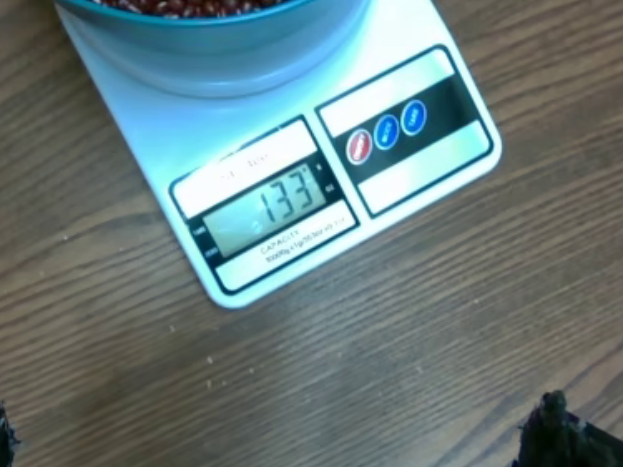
remaining stroke from the jaw tips to the white scale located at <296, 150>: 6.3 inches
the white scale lateral position vs fingertips: 0.4 inches right
jaw tips to the display located at <284, 198> forward along the gripper's axis: 5.9 inches
the display located at <284, 198> lateral displacement from the jaws: 0.2 inches right
